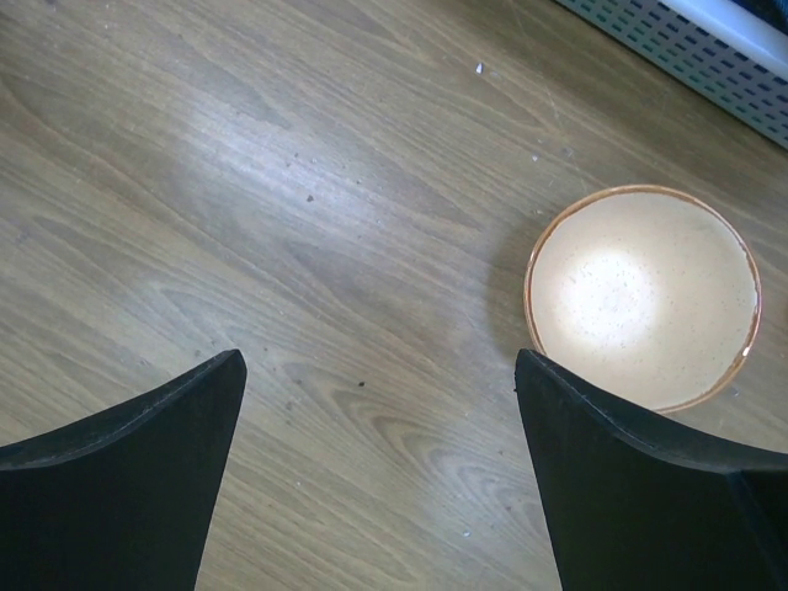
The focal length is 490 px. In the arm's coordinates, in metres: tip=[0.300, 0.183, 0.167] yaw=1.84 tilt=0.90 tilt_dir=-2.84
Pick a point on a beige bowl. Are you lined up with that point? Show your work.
Beige bowl: at (644, 283)
Going straight down, the gripper lands at: (397, 337)
Offset right in the picture ≈ 0.146 m
Offset up in the picture ≈ 0.031 m
Picture right, in the arm's axes = (cos(yaw), sin(yaw)) = (cos(1.84), sin(1.84)) = (-0.266, 0.964)
Picture up, in the arm's axes = (-sin(yaw), cos(yaw)) = (-0.964, -0.266)
Move = offset right · picture right + offset up · picture up = 0.146 · (-0.266, 0.964) + 0.031 · (-0.964, -0.266) = (-0.069, 0.132) m
Goal = tip + move = (0.300, 0.183) + (-0.069, 0.132) = (0.231, 0.315) m
Distance to move = √((-0.069)² + 0.132²) = 0.149 m
Lined up (within 0.02 m)? 0.149 ≥ 0.02, so no
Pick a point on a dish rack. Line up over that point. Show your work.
Dish rack: at (680, 43)
Going straight down, the gripper lands at: (397, 337)
Offset right in the picture ≈ 0.146 m
Offset up in the picture ≈ 0.151 m
Picture right, in the arm's axes = (cos(yaw), sin(yaw)) = (cos(1.84), sin(1.84)) = (-0.266, 0.964)
Picture up, in the arm's axes = (-sin(yaw), cos(yaw)) = (-0.964, -0.266)
Move = offset right · picture right + offset up · picture up = 0.146 · (-0.266, 0.964) + 0.151 · (-0.964, -0.266) = (-0.184, 0.101) m
Goal = tip + move = (0.300, 0.183) + (-0.184, 0.101) = (0.116, 0.284) m
Distance to move = √((-0.184)² + 0.101²) = 0.210 m
Lined up to begin with (within 0.02 m)? 0.210 ≥ 0.02, so no
